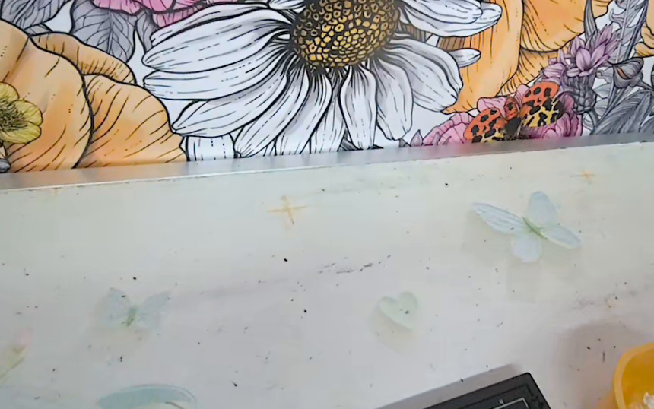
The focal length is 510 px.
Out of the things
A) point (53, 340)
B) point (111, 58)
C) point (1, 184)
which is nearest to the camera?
point (53, 340)

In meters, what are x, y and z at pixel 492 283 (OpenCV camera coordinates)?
(0.154, 0.068, 0.458)

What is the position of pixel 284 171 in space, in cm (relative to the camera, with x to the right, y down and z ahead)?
(-3.7, -3.2, 52.8)

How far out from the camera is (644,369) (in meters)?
0.357

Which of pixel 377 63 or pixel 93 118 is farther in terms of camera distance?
pixel 377 63

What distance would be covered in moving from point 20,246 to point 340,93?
288mm

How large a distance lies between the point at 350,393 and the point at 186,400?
10.5 cm

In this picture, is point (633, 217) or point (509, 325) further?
point (633, 217)

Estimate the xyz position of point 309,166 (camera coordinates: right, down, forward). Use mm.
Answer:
(-13, -40, 556)

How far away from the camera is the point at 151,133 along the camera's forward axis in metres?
0.512

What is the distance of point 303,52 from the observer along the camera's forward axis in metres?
0.492

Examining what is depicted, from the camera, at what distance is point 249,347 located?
393mm

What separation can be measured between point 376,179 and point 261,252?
0.147m

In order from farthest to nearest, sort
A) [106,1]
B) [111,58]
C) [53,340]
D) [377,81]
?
1. [377,81]
2. [111,58]
3. [106,1]
4. [53,340]

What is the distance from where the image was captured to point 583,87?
628mm

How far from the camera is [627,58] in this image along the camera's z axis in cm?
61.3

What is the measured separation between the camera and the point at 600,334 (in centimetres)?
43.2

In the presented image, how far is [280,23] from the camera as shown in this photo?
0.465 metres

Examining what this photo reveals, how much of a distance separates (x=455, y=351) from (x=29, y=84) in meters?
0.391

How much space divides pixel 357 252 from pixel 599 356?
9.03 inches

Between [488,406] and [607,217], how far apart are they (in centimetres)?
31.0

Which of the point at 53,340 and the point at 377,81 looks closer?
the point at 53,340

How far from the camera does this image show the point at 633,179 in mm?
607
